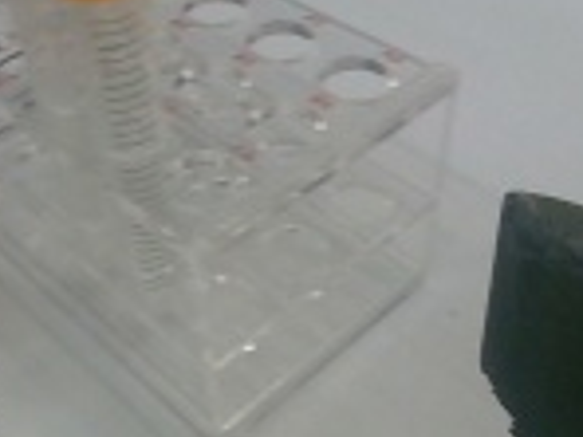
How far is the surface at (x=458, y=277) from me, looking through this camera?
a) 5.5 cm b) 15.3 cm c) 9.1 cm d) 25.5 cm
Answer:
d
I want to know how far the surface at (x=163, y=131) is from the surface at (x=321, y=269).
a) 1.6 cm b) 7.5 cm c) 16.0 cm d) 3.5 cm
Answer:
b
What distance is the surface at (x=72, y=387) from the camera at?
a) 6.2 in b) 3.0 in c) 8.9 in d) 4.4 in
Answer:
c
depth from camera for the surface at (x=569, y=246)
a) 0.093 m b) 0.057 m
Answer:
a
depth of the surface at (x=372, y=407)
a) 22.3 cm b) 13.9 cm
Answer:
a
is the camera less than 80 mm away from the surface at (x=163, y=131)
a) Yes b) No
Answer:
b
